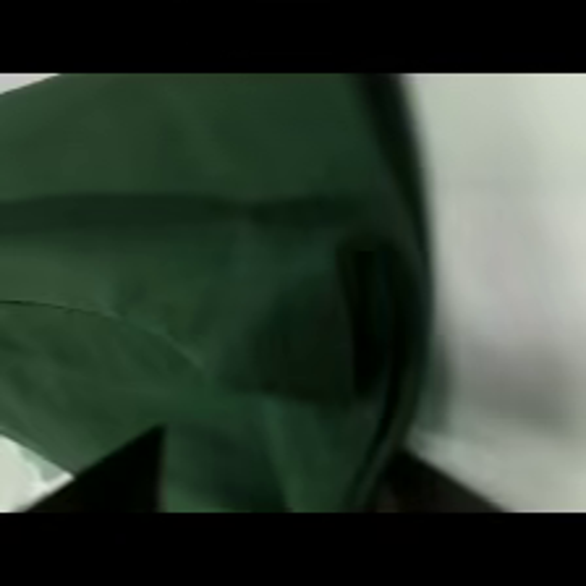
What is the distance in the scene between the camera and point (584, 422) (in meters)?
0.133

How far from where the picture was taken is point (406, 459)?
0.163m

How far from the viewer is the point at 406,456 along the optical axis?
0.541 feet

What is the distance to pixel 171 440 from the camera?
23.7 cm

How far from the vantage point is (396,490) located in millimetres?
154

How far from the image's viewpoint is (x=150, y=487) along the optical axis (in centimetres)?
17.4
